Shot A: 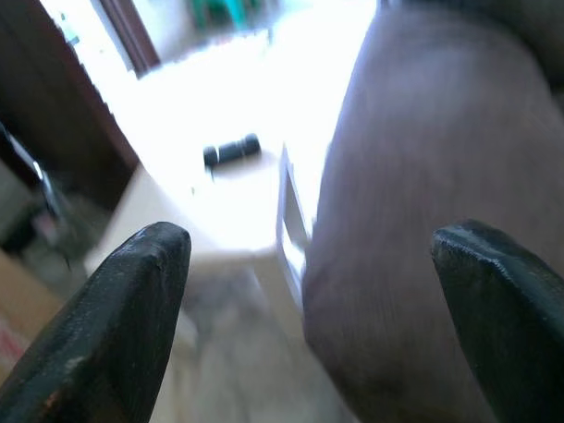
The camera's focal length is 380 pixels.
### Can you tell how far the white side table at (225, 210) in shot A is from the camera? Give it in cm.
71

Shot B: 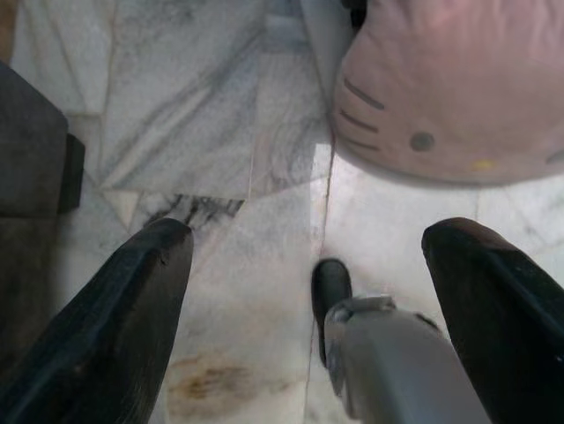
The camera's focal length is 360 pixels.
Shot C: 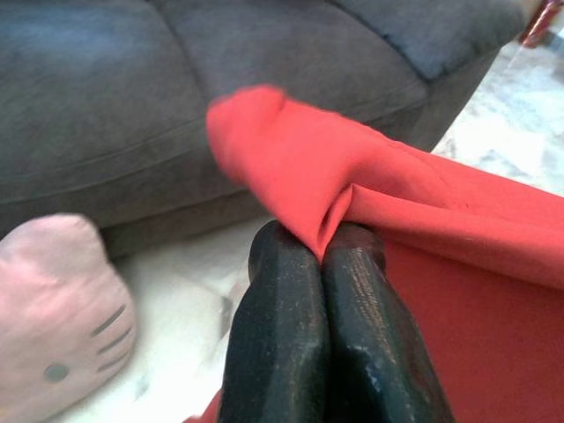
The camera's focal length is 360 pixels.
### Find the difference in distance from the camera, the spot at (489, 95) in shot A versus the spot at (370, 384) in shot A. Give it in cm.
14

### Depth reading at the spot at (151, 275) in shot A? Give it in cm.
7

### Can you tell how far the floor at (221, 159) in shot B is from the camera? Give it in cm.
66

